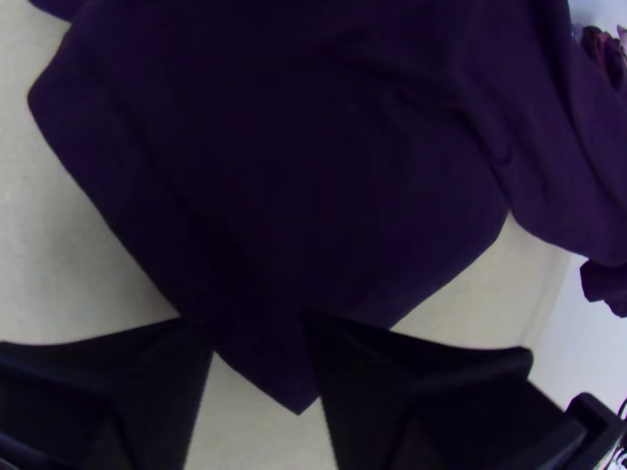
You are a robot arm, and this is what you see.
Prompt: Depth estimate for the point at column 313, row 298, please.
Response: Maybe 13 centimetres.

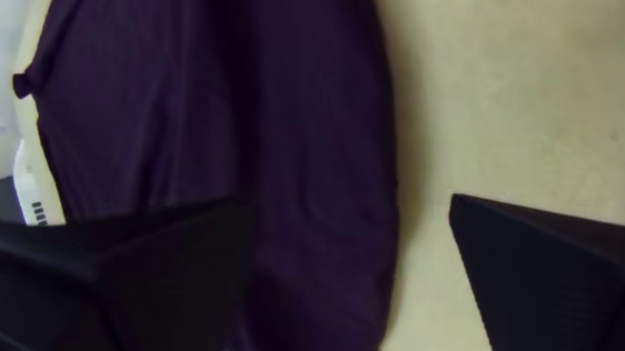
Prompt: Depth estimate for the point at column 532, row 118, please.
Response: Maybe 14 centimetres.

